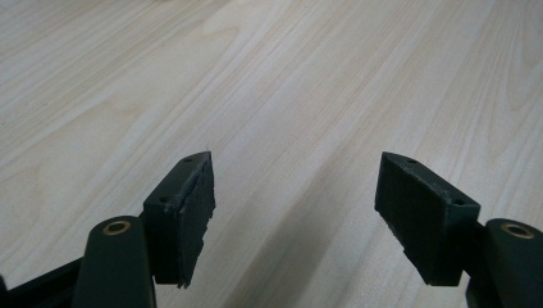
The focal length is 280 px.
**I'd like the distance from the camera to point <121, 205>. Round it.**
13 cm

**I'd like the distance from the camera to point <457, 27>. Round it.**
19 cm

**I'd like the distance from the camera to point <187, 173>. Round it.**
8 cm

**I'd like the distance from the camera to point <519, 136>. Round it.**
16 cm

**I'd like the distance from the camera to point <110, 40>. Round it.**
17 cm

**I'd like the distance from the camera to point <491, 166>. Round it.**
15 cm

